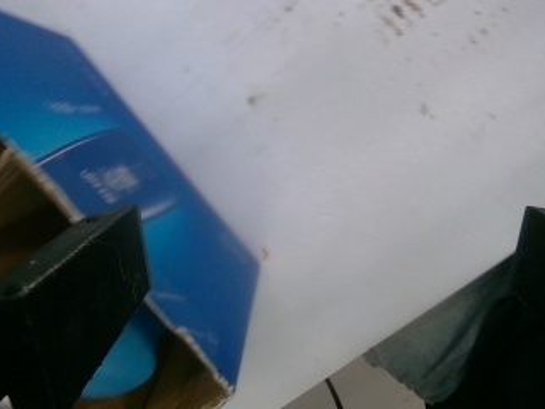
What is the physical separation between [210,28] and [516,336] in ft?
1.51

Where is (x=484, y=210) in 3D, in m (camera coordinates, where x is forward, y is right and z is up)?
(0.325, 0.193, -0.005)

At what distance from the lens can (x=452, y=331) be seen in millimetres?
459

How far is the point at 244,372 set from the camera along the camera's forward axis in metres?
0.38

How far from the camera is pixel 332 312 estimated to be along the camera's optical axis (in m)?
0.36

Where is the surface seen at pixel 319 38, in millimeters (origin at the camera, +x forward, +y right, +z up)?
(295, 38, 133)

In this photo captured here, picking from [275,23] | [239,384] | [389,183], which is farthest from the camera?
[239,384]

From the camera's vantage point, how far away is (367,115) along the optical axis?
0.31 metres

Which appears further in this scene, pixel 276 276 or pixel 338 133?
pixel 276 276

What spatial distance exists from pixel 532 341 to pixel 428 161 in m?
0.26

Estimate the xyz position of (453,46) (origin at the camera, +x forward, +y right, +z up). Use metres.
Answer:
(0.292, 0.148, 0.128)

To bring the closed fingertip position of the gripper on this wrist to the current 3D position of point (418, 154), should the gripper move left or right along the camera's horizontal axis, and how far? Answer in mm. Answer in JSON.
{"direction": "right", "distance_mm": 111}

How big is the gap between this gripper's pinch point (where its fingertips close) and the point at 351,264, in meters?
0.24

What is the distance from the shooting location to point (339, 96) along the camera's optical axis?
1.002 ft

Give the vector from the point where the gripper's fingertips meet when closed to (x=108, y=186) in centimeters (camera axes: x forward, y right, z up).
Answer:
(8.9, -10.3, 1.7)

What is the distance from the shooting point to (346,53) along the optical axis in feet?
0.97

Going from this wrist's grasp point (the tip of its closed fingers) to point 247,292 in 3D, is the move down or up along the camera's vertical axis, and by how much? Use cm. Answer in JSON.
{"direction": "down", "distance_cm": 5.8}

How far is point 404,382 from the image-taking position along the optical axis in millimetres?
493

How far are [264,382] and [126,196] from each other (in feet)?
0.86

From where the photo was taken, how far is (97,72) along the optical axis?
302 millimetres

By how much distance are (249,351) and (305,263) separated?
110 millimetres

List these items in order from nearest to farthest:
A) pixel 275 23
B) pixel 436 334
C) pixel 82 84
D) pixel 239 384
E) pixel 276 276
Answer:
pixel 82 84, pixel 275 23, pixel 276 276, pixel 239 384, pixel 436 334

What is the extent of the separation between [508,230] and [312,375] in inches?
9.33

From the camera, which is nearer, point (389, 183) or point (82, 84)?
point (82, 84)

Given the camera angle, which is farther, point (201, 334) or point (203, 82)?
point (203, 82)

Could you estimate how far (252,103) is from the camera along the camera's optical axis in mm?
309

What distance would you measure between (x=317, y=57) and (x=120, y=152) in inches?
6.66
